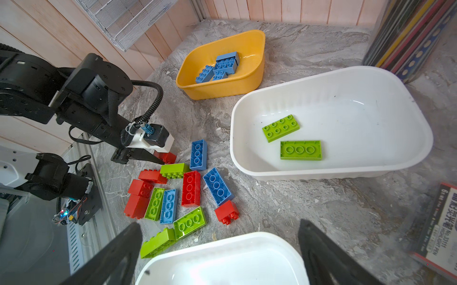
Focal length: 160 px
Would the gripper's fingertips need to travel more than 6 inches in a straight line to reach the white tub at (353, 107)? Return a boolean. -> true
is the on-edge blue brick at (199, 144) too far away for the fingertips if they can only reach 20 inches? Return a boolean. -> false
